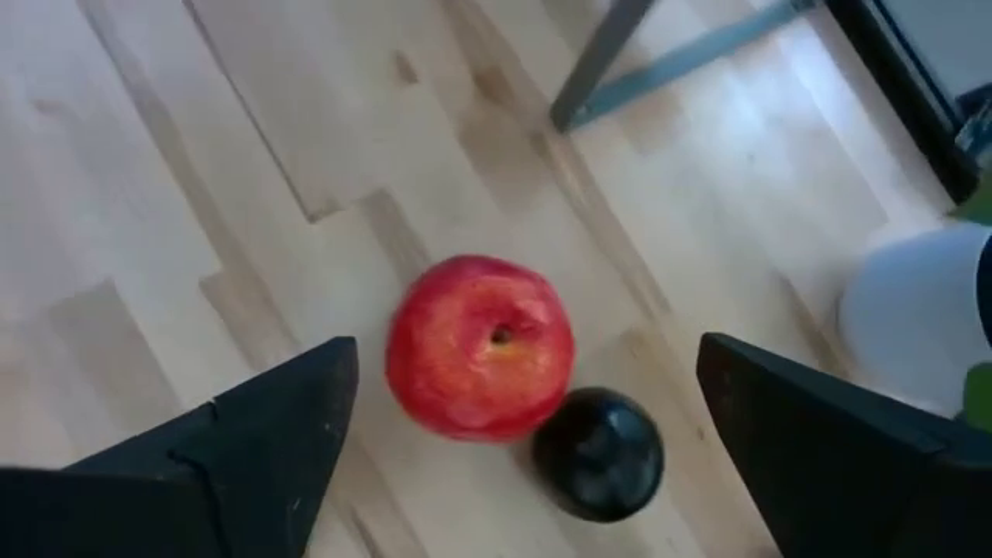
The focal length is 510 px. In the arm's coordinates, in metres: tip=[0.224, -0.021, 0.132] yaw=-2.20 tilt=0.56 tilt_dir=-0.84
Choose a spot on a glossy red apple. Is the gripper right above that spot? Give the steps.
Glossy red apple: at (479, 347)
Spot straight below the gripper: (493, 366)
Offset right in the image ~ -0.006 m
Offset up in the image ~ 0.007 m
Image right, in the arm's axes = (cos(yaw), sin(yaw)) = (cos(-2.20), sin(-2.20)) = (-0.589, -0.808)
Image up, in the arm's axes = (-sin(yaw), cos(yaw)) = (0.808, -0.589)
Move = offset right * image right + offset up * image up = -0.006 * (-0.589, -0.808) + 0.007 * (0.808, -0.589) = (0.009, 0.001) m
Goal = tip + move = (0.224, -0.021) + (0.009, 0.001) = (0.233, -0.020) m
Distance to move = sqrt(0.009**2 + 0.001**2) = 0.009 m
Lined up (within 0.02 m)? 0.009 < 0.02, so yes
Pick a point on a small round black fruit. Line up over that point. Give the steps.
Small round black fruit: at (599, 454)
Spot straight below the gripper: (493, 366)
Offset right in the image ~ 0.049 m
Offset up in the image ~ -0.036 m
Image right, in the arm's axes = (cos(yaw), sin(yaw)) = (cos(-2.20), sin(-2.20)) = (-0.589, -0.808)
Image up, in the arm's axes = (-sin(yaw), cos(yaw)) = (0.808, -0.589)
Move = offset right * image right + offset up * image up = 0.049 * (-0.589, -0.808) + (-0.036) * (0.808, -0.589) = (-0.058, -0.018) m
Goal = tip + move = (0.224, -0.021) + (-0.058, -0.018) = (0.166, -0.039) m
Distance to move = sqrt((-0.058)**2 + (-0.018)**2) = 0.061 m
Already lined up (within 0.02 m)? 0.061 >= 0.02, so no
